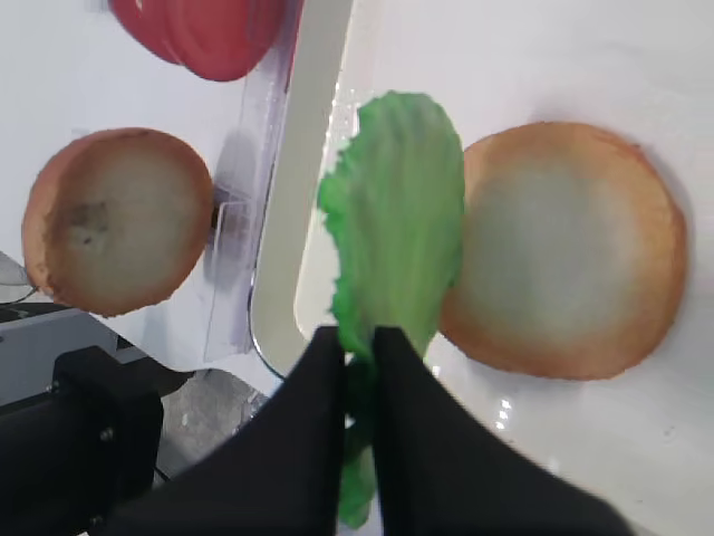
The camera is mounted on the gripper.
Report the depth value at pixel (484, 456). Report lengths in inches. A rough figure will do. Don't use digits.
three inches
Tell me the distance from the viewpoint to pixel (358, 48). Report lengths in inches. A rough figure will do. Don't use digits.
ten inches
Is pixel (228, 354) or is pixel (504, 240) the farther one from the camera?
pixel (228, 354)
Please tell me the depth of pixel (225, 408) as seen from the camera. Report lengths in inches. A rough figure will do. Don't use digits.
sixty-five inches
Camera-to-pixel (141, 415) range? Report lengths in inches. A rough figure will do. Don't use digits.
fifteen inches
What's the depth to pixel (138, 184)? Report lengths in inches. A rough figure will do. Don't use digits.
ten inches
